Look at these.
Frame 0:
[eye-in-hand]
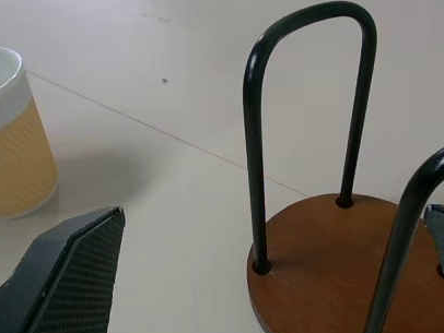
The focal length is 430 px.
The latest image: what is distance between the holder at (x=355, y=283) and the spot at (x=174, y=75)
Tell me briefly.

Best guess: 24.8cm.

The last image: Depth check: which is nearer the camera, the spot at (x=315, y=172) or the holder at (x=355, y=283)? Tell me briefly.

Closer: the holder at (x=355, y=283)

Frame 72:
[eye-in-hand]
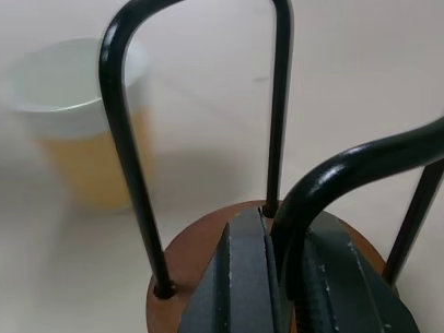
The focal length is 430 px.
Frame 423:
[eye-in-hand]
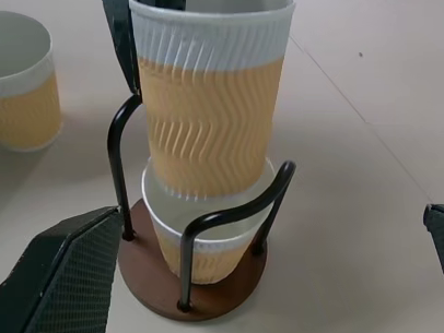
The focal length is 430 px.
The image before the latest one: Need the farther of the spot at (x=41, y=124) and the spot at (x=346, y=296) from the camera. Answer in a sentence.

The spot at (x=41, y=124) is more distant.

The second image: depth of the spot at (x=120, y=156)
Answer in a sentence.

That's 11.0cm.

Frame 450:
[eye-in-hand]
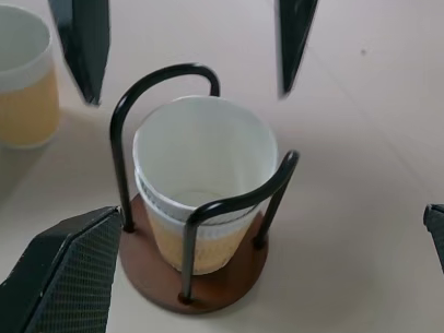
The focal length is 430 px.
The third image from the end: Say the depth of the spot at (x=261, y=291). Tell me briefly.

About 6.7cm.

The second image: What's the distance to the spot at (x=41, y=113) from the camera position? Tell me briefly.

Roughly 21.3cm from the viewpoint.

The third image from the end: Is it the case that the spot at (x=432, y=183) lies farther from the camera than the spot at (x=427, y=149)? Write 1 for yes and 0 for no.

1

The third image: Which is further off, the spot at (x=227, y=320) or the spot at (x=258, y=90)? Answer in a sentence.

The spot at (x=227, y=320) is more distant.

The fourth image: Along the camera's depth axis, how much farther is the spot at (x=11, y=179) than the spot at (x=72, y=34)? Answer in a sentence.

My estimate is 16.6cm.

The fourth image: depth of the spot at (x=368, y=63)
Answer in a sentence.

I'd estimate 44.2cm.

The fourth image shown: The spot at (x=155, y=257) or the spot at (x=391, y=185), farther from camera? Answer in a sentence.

The spot at (x=391, y=185) is deeper.

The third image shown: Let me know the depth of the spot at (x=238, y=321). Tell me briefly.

About 28.1cm from the camera.

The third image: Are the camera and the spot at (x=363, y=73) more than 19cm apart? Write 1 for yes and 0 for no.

1

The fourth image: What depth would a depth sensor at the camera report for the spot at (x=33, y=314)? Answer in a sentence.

The depth is 6.1cm.

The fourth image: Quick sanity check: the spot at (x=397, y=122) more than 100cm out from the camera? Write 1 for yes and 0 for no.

0

